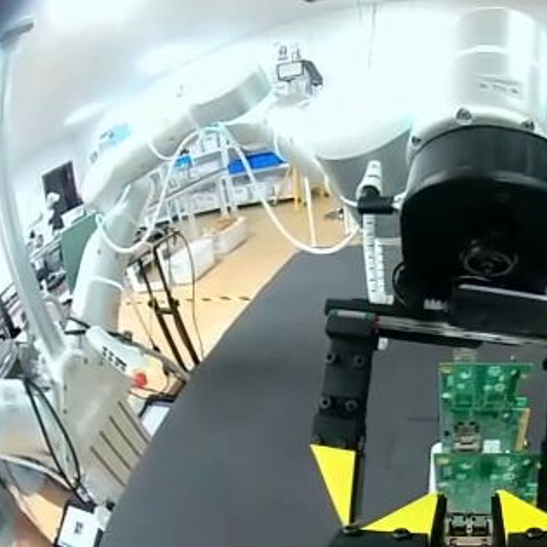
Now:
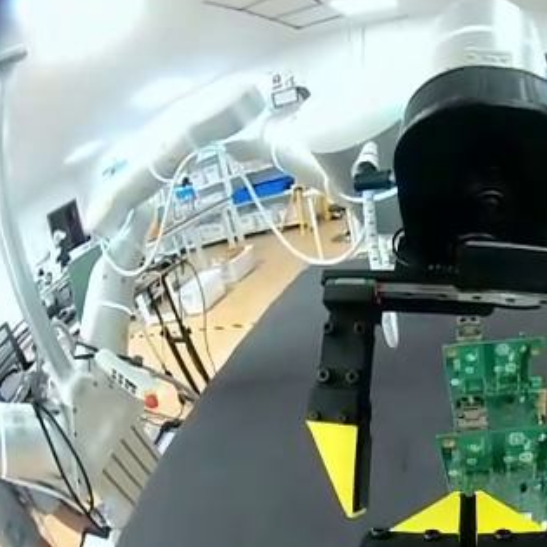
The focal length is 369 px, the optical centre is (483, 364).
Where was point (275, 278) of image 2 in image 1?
[266, 256]
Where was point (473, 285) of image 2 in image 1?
[464, 326]
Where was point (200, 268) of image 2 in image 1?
[191, 238]
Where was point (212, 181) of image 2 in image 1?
[209, 150]
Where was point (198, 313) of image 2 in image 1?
[187, 283]
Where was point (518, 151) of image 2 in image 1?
[518, 220]
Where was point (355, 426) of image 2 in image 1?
[353, 451]
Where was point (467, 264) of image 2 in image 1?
[461, 307]
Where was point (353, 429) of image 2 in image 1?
[351, 454]
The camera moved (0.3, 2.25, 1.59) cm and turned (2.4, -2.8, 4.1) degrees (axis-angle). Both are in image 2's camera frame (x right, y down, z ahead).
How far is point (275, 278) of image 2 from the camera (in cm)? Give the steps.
Match in image 1: (266, 256)
Lens distortion: too large to triangulate
Estimated depth ≈ 270.2 cm
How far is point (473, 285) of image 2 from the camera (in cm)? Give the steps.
Match in image 1: (464, 326)
Lens distortion: small
Without the rotation = (464, 326) rotated by (-2.4, 2.8, -4.1) degrees = (480, 342)
Parallax in y = 342 − 285 = 57 px
Pixels from centre = 342 − 364 = -22 px
Depth = (focal length × move down − pixels from centre × move ahead) ÷ parallax = (369 × 2.25 − (-22) × 1.59) ÷ 57 = (830.25 − (-34.98)) ÷ 57 = 865.23 ÷ 57 = 15.2 cm
